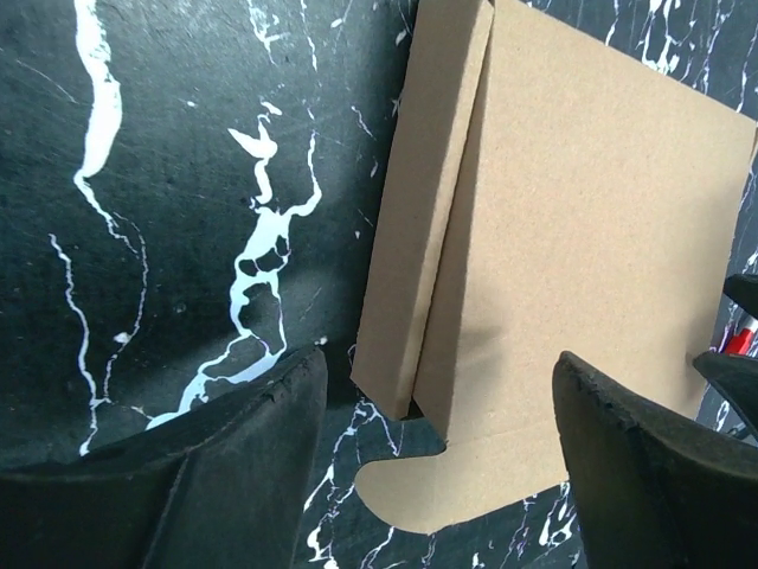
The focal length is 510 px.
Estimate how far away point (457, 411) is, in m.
0.157
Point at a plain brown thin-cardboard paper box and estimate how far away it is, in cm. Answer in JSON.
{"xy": [567, 162], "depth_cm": 16.5}
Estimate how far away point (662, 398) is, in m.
0.247
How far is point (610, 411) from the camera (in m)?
0.093
